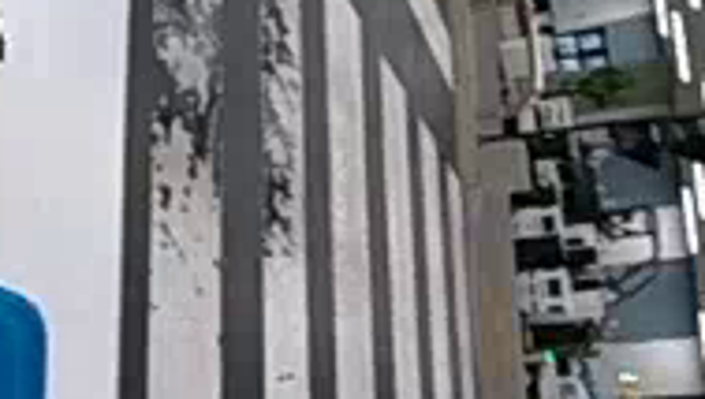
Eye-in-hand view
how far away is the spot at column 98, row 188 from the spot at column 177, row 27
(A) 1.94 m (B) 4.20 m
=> (A) 1.94 m
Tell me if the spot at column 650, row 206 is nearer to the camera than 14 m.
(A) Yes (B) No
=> (A) Yes
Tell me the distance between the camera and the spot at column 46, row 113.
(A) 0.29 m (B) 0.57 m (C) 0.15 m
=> (B) 0.57 m
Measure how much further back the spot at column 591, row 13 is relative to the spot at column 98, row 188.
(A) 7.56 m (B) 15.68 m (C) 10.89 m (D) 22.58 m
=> (A) 7.56 m
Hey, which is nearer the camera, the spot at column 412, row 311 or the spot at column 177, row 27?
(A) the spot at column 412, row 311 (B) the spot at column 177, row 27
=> (B) the spot at column 177, row 27
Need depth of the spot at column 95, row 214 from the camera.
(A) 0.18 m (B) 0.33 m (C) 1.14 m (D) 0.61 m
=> (D) 0.61 m
